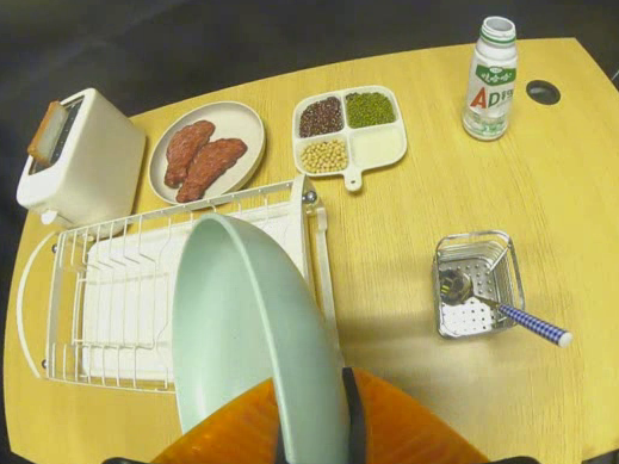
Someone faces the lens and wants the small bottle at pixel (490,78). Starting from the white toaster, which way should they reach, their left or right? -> left
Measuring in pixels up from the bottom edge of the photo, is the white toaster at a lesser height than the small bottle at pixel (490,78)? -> yes
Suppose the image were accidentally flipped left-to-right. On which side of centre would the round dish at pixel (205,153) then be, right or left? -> right
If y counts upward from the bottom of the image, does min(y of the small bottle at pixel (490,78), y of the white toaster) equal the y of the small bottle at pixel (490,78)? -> no
